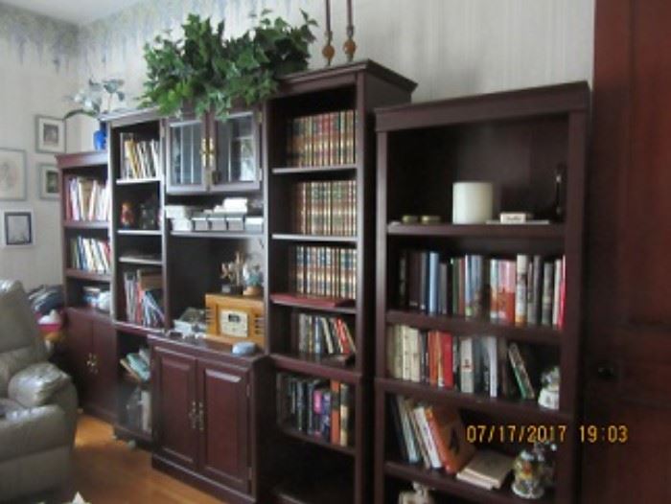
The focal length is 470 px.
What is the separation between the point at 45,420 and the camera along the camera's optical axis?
2039 mm

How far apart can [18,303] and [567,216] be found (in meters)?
2.64

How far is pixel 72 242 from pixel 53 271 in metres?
0.51

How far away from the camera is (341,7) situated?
2.27m

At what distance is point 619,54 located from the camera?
155 cm

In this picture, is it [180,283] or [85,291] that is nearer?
[180,283]

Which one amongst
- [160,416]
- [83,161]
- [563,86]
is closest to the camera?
[563,86]

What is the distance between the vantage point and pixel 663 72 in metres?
1.48

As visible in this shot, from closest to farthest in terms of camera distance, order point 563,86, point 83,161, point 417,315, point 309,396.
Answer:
point 563,86
point 417,315
point 309,396
point 83,161

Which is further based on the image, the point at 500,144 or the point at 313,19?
the point at 313,19

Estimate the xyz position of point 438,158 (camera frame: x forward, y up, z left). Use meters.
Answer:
(1.98, 0.40, -0.44)

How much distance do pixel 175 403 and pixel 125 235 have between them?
110 centimetres

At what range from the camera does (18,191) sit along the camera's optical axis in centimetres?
330

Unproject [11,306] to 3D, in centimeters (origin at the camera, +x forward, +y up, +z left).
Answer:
(246, -28, 170)

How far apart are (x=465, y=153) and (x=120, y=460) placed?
2.43 metres

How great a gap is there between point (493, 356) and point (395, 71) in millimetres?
1311

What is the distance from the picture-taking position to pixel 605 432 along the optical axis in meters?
1.62

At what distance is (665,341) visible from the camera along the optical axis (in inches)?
58.8

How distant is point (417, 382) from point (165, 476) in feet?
4.92

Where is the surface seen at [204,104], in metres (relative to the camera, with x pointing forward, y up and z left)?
(2.11, 0.66, 0.59)

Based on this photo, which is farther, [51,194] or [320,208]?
[51,194]

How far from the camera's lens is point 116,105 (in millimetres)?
3334

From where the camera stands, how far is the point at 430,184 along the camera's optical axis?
200 centimetres
